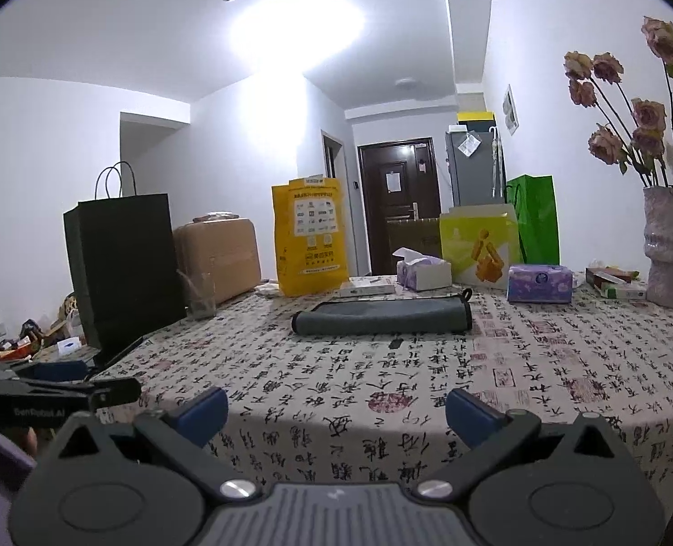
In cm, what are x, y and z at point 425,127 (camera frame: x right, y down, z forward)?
(135.6, -227.5, 472.3)

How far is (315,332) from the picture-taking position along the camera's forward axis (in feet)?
1.800

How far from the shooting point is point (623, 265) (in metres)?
0.799

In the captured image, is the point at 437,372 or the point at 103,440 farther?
the point at 437,372

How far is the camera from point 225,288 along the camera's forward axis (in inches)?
35.61

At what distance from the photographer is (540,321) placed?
0.469 metres

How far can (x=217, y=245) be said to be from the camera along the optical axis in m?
0.883

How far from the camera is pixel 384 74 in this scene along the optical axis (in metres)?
3.563

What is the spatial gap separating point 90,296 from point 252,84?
3.428 metres

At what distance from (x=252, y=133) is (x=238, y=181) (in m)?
0.543

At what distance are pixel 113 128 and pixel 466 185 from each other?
353.0 centimetres

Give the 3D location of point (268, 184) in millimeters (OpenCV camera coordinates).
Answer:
(-685, -906, 3280)

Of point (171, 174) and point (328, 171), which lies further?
point (328, 171)

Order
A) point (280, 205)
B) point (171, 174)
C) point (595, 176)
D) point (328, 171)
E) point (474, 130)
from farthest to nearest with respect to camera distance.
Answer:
point (328, 171) → point (171, 174) → point (474, 130) → point (595, 176) → point (280, 205)

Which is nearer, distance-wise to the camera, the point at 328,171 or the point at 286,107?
the point at 286,107

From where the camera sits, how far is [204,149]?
3.475 metres

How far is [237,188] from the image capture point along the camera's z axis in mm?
3391

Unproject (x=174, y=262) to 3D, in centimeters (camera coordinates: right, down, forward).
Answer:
(-39.9, -3.5, 76.4)

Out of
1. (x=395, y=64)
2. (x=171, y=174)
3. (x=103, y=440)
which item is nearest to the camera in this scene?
(x=103, y=440)

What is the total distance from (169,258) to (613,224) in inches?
53.67

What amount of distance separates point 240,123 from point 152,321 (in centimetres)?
319.1

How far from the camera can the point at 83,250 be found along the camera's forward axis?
552 millimetres

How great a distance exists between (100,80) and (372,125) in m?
3.941
